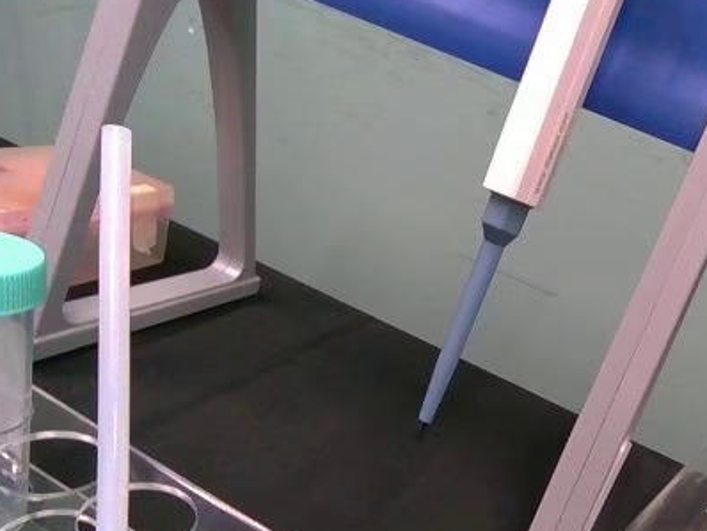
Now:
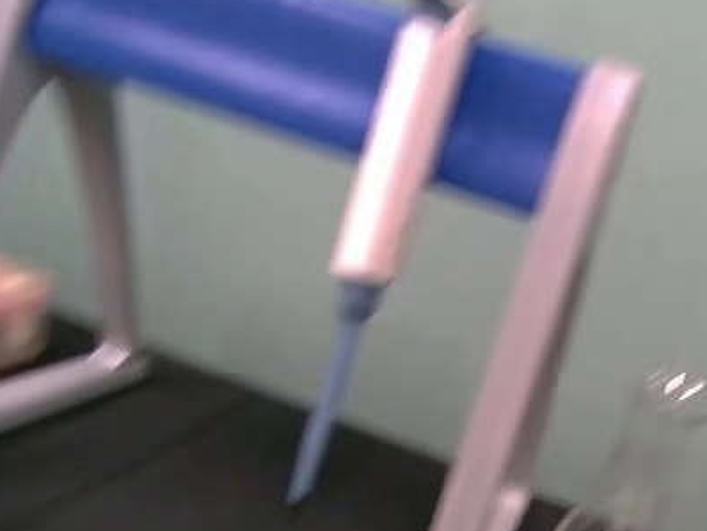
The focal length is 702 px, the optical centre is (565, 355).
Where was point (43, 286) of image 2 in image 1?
[170, 195]
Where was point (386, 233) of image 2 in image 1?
[539, 154]
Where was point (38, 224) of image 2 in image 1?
[150, 138]
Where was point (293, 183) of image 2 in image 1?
[399, 111]
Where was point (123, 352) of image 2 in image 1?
[241, 265]
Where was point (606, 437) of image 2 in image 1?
[695, 393]
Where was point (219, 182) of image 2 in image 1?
[325, 105]
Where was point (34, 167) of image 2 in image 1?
[150, 81]
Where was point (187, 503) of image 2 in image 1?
[302, 418]
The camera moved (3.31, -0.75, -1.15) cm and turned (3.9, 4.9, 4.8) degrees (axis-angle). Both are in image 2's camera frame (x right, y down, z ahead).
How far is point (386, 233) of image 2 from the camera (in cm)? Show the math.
Same point in image 1: (539, 154)
Lens distortion: small
Corrected for the turn = (539, 154) rotated by (-3.9, -4.9, -4.8) degrees = (465, 209)
Disparity in x = 465 − 386 = 79 px
Pixels from centre = 465 − 565 = -100 px
Depth = (focal length × move right − pixels from centre × move ahead) / disparity = (702 × 3.31 − (-100) × (-1.15)) / 79 = (2323.62 − 115) / 79 = 2208.62 / 79 = 28.0 cm
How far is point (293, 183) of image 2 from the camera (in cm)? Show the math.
Same point in image 1: (399, 111)
Lens distortion: small
Corrected for the turn = (399, 111) rotated by (-3.9, -4.9, -4.8) degrees = (320, 175)
Disparity in x = 320 − 293 = 27 px
Pixels from centre = 320 − 565 = -245 px
Depth = (focal length × move right − pixels from centre × move ahead) / disparity = (702 × 3.31 − (-245) × (-1.15)) / 27 = (2323.62 − 281.75) / 27 = 2041.87 / 27 = 75.6 cm
